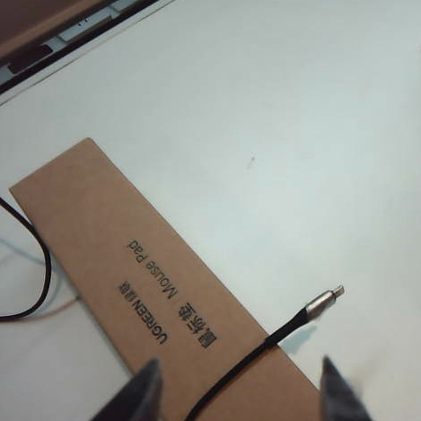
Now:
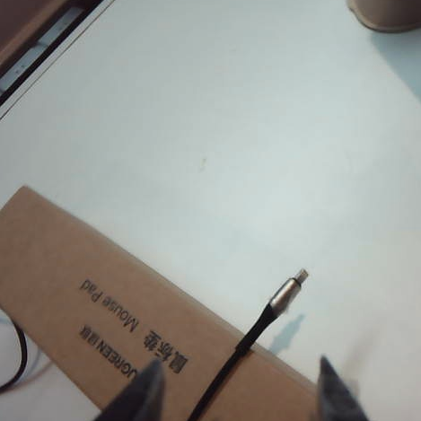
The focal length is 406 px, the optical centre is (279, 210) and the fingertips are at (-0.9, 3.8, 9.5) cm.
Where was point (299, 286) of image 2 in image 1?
[334, 300]
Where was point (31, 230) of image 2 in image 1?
[89, 180]
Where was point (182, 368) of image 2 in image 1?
[210, 344]
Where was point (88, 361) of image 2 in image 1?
[121, 314]
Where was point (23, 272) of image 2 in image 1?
[74, 216]
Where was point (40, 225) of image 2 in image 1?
[99, 179]
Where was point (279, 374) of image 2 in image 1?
[299, 373]
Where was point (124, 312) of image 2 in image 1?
[165, 279]
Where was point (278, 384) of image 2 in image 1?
[297, 382]
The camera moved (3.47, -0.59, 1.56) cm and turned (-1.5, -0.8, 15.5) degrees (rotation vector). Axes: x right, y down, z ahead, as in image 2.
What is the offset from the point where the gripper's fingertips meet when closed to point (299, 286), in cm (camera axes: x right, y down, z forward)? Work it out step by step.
Match in image 1: (334, 300)
Lens distortion: small
Without the rotation = (334, 300) rotated by (1.5, 0.8, -15.5) degrees = (360, 271)
Disparity in x = 360 − 299 = 61 px
Pixels from centre = 360 − 279 = 81 px
Depth = (focal length × move right − pixels from centre × move ahead) ÷ disparity = (406 × 3.47 − 81 × 1.56) ÷ 61 = (1408.82 − 126.36) ÷ 61 = 1282.46 ÷ 61 = 21.0 cm
Right of the camera = (x − centre x) × depth ÷ focal length = (299 − 279) × 21.0 ÷ 406 = 1.0 cm
Down from the camera = (y − centre y) × depth ÷ focal length = (286 − 210) × 21.0 ÷ 406 = 3.9 cm
Offset = (right, down, depth) − fingertips = (1.0, 3.9, 21.0) − (-0.9, 3.8, 9.5) = (1.9, 0.1, 11.5) cm
Between the fingers? no
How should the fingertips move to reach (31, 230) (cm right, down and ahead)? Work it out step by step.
Match in image 1: (89, 180)
Lens distortion: small
Without the rotation = (89, 180) rotated by (1.5, 0.8, -15.5) degrees = (93, 221)
Disparity in x = 93 − 31 = 62 px
Pixels from centre = 93 − 279 = -186 px
Depth = (focal length × move right − pixels from centre × move ahead) ÷ disparity = (406 × 3.47 − (-186) × 1.56) ÷ 62 = (1408.82 − (-290.16)) ÷ 62 = 1698.98 ÷ 62 = 27.4 cm
Right of the camera = (x − centre x) × depth ÷ focal length = (31 − 279) × 27.4 ÷ 406 = -16.7 cm
Down from the camera = (y − centre y) × depth ÷ focal length = (230 − 210) × 27.4 ÷ 406 = 1.3 cm
Offset = (right, down, depth) − fingertips = (-16.7, 1.3, 27.4) − (-0.9, 3.8, 9.5) = (-15.8, -2.5, 17.9) cm
Between the fingers? no
